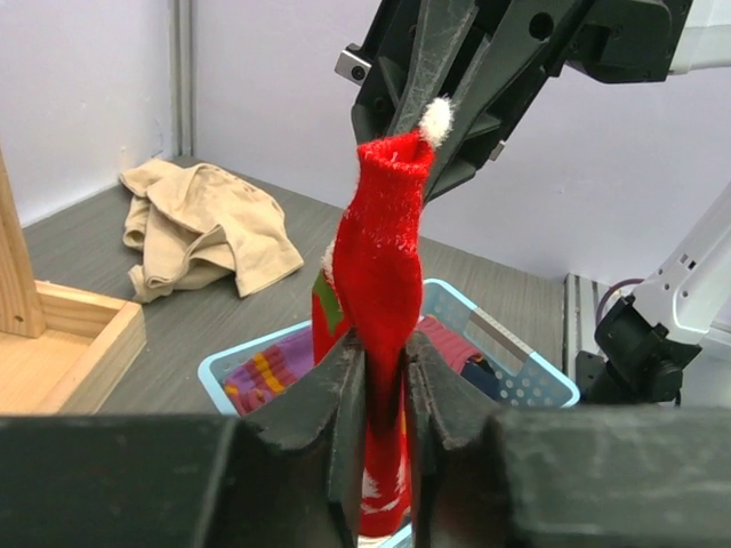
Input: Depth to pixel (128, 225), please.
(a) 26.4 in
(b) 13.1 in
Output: (a) 26.4 in
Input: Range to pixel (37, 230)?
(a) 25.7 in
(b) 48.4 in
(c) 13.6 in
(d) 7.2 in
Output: (a) 25.7 in
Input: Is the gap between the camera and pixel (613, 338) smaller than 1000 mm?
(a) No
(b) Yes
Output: (b) Yes
